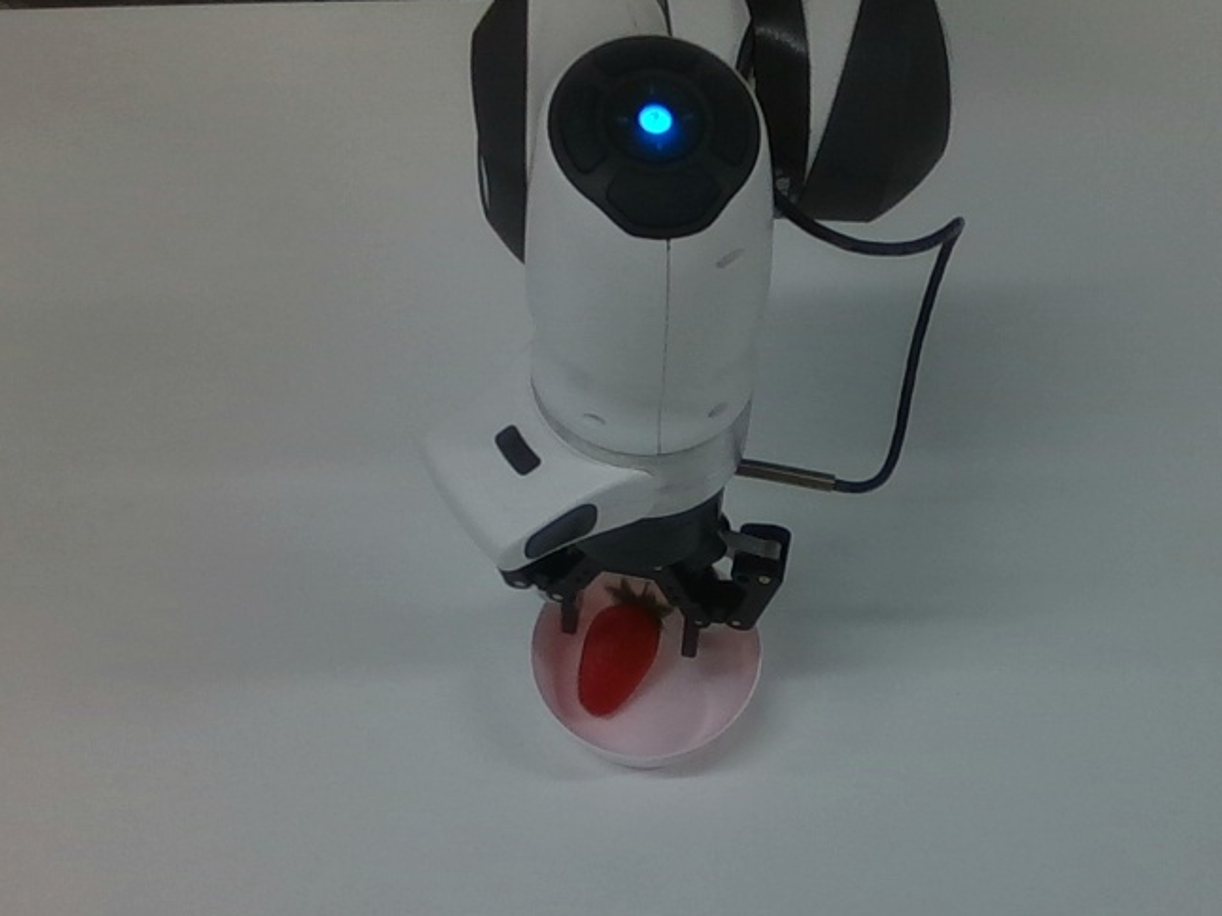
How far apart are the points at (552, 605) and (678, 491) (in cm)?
19.0
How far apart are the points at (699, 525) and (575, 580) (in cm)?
9.6
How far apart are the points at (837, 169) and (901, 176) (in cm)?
2.9
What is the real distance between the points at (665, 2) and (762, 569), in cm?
25.3
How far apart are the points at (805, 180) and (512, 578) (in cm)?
25.8
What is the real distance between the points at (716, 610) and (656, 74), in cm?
31.6
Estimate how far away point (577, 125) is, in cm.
53.1
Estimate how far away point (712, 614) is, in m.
0.81
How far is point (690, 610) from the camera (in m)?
0.80
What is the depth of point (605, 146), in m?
0.53
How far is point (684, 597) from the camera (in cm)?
77.6
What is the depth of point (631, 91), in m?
0.54
